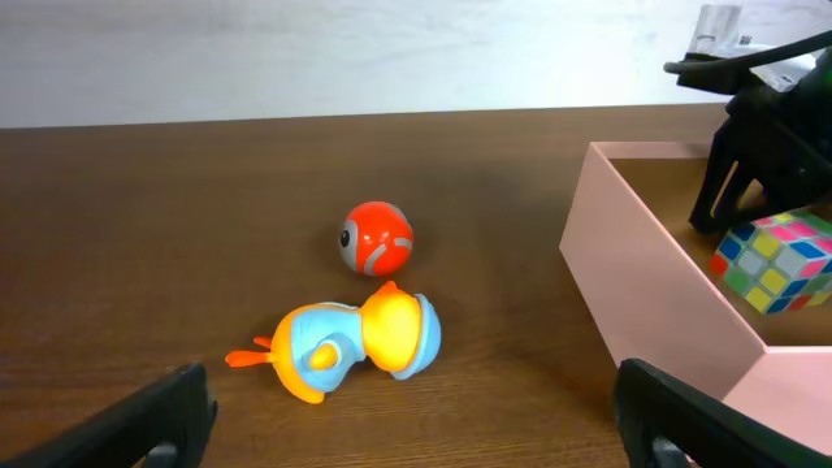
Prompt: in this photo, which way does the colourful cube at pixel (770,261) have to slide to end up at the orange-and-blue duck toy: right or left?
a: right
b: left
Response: b

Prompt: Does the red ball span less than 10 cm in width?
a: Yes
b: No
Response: a

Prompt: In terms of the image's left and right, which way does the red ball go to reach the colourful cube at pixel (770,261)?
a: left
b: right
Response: b

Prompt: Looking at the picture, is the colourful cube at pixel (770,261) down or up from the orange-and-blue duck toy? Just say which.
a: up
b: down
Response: a

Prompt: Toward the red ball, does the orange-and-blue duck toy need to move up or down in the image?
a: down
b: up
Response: b

